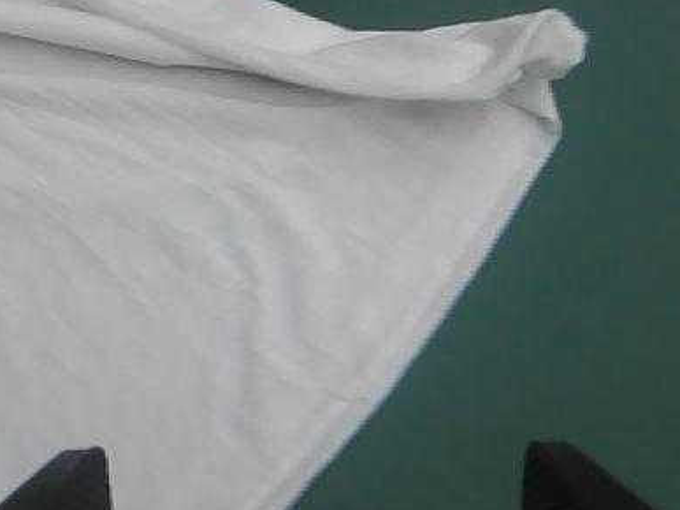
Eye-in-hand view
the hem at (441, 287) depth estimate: 41.2 cm
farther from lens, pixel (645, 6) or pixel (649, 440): Pixel (645, 6)
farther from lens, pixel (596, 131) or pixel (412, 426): Pixel (596, 131)
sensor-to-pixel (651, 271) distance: 42.6 cm
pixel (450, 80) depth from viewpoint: 42.9 cm
